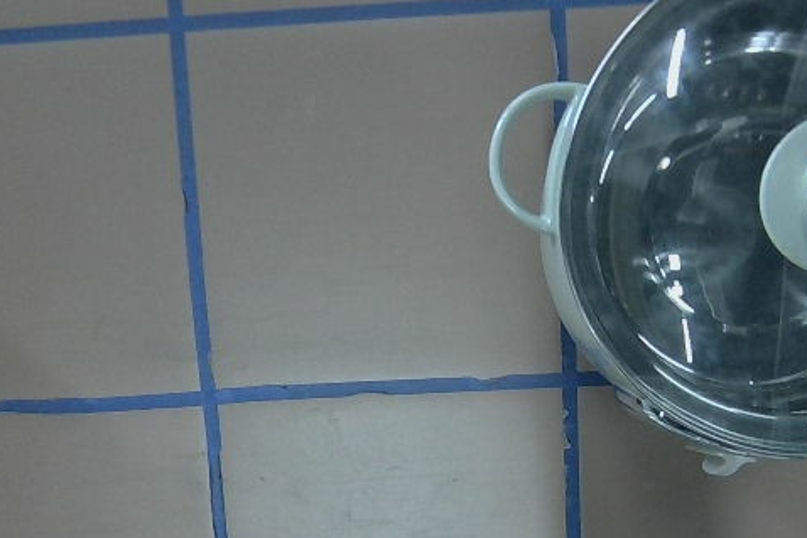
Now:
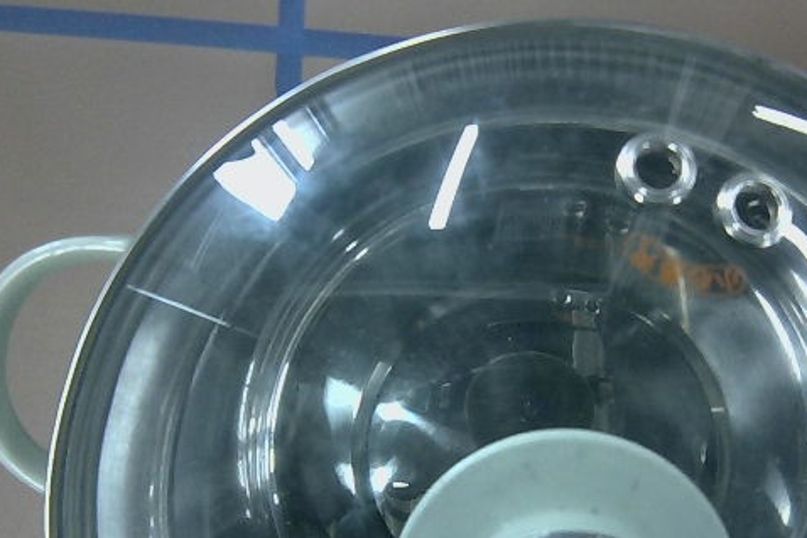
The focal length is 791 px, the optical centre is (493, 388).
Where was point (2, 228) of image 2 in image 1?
[376, 140]
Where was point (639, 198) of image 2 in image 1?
out of view
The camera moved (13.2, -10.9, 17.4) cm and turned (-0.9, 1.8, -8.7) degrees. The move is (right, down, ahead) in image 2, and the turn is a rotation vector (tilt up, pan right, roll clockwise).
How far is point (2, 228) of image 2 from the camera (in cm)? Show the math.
Same point in image 1: (376, 140)
Lens distortion: small
Without the rotation = (376, 140) rotated by (0.9, -1.8, 8.7) degrees = (390, 108)
Shift in x = 390 - 2 = 388 px
Pixels from centre = 390 - 493 = -103 px
Depth = (focal length * move right - pixels from centre * move ahead) / shift = (791 * 13.2 - (-103) * 17.4) / 388 = (10441.2 - (-1792.2)) / 388 = 12233.4 / 388 = 31.5 cm
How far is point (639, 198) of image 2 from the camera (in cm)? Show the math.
Same point in image 1: out of view, so can't triangulate
Depth by eye ~ 16.3 cm
